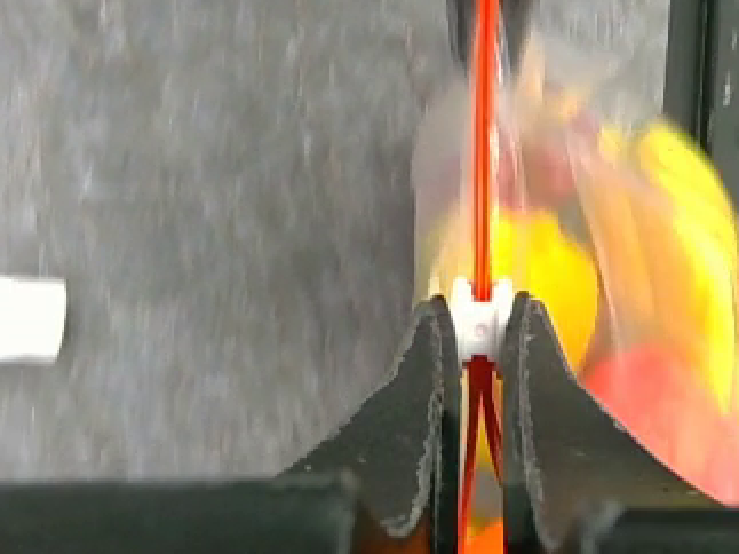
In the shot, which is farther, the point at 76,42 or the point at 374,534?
the point at 76,42

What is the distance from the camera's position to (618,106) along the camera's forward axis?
37.9 cm

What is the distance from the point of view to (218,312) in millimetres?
393

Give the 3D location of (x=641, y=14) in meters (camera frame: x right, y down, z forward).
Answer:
(0.121, -0.117, 0.382)

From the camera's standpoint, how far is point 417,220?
1.259 ft

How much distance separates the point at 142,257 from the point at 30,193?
57 millimetres

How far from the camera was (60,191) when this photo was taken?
1.327 ft

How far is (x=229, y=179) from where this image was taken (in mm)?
397

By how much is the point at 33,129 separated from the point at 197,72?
2.94 inches

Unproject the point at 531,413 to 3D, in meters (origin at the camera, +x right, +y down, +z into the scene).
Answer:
(0.018, 0.015, 0.098)

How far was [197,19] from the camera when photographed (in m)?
0.403

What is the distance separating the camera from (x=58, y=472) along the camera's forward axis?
396 millimetres

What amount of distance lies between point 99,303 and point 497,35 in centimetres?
29.2

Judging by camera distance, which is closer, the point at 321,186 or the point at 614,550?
the point at 614,550

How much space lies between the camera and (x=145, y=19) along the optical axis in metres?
0.406

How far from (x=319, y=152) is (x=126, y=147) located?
83 mm

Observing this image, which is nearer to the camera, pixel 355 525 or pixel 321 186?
pixel 355 525

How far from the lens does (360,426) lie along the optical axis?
0.097 m

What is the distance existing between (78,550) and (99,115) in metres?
0.393

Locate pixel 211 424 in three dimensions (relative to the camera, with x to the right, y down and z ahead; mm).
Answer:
(-64, 60, 390)

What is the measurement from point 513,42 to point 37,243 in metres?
0.303
